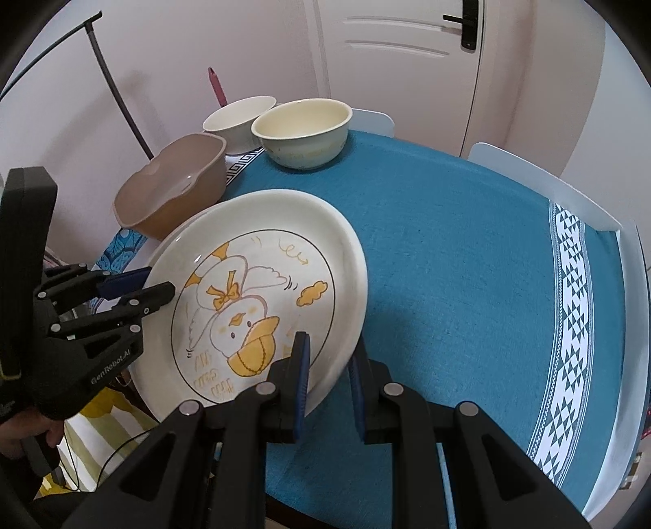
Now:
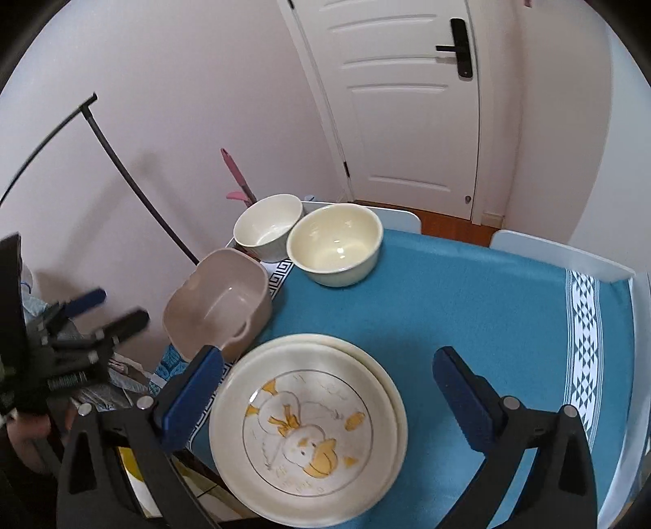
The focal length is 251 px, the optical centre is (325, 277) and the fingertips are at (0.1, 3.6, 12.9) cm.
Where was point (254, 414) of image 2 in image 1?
[194, 284]
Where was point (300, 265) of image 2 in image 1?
[262, 137]
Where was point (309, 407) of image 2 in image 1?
[257, 272]
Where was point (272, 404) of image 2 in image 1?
[217, 271]
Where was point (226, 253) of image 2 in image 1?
[191, 136]
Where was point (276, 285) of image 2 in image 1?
[235, 172]
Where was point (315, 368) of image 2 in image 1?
[277, 226]
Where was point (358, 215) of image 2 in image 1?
[329, 106]
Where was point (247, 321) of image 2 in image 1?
[194, 176]
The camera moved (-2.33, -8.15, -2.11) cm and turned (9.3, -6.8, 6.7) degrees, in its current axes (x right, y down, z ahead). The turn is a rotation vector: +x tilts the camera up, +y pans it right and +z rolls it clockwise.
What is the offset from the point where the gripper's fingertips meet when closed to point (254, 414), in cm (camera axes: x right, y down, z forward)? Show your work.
Match in image 1: (194, 284)
Lens distortion: too large to triangulate
Estimated depth ≈ 20.7 cm
Right of the camera ≈ -6.8 cm
Down from the camera ≈ 13.1 cm
Offset = (right, down, depth) - fingertips = (-6.8, 13.1, 20.7) - (0.1, 3.6, 12.9) = (-6.9, 9.5, 7.8) cm
If I closed now, would that point be between the fingertips? no
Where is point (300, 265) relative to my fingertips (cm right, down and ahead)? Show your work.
Match in image 1: (262, 137)
Lens distortion: too large to triangulate
Estimated depth ≈ 26.5 cm
Right of the camera = (x - centre x) * depth / focal length = (300 - 325) * 26.5 / 251 = -2.6 cm
Down from the camera = (y - centre y) * depth / focal length = (265 - 277) * 26.5 / 251 = -1.3 cm
Offset = (right, down, depth) - fingertips = (-2.6, -1.3, 26.5) - (0.1, 3.6, 12.9) = (-2.7, -4.9, 13.6) cm
If I closed now, would that point be between the fingertips? no
